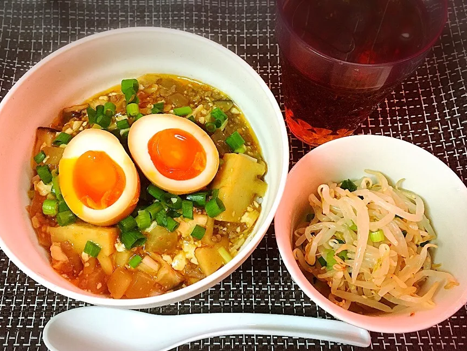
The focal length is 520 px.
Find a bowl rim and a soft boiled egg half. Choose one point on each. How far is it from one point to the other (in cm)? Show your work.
Bowl rim: pixel (164, 296), depth ≈ 25.5 cm
Soft boiled egg half: pixel (98, 177), depth ≈ 27.9 cm
Offset across the image ≈ 7.0 cm
Depth offset = 27.9 - 25.5 = 2.4 cm
Distance = √(offset across the image² + depth offset²) = √(7.0² + 2.4²) = 7.4 cm
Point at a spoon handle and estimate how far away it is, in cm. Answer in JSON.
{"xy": [272, 327], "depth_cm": 29.5}
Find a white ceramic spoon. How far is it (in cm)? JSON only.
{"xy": [170, 331], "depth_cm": 29.7}
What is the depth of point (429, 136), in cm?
34.4
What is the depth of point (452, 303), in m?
0.263
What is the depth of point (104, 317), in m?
0.298
